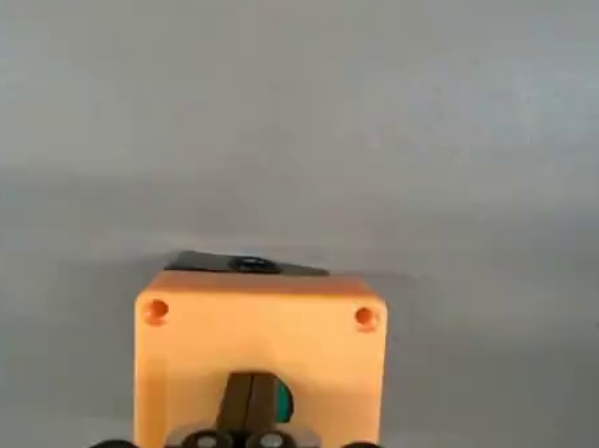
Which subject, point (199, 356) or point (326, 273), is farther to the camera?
point (326, 273)

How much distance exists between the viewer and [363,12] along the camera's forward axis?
8.56 inches

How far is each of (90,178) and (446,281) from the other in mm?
164

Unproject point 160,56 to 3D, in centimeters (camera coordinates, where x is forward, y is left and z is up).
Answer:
(21.4, 5.9, 7.1)

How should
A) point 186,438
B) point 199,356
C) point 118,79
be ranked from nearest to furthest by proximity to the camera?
point 186,438 < point 199,356 < point 118,79

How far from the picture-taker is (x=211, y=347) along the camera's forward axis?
153mm

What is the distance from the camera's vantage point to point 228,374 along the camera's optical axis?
147 millimetres

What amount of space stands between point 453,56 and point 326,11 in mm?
57

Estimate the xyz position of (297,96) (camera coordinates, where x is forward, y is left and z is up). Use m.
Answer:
(0.220, 0.001, 0.054)

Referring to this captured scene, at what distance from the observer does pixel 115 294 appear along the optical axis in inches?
8.87

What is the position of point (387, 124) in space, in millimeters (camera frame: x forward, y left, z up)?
(224, -38, 43)

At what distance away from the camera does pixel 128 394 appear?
0.231 metres

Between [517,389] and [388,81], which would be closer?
[388,81]

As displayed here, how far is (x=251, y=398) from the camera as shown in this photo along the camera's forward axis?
133 mm

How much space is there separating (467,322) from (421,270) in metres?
0.033

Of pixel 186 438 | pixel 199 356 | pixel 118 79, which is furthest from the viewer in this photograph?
pixel 118 79

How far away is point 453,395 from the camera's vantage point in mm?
241

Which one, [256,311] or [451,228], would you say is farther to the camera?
[451,228]

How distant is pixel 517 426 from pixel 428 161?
0.442ft

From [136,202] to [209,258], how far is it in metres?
0.040

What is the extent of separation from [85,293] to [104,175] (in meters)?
0.053

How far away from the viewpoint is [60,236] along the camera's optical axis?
0.725 feet

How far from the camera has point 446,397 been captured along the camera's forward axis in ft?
0.790
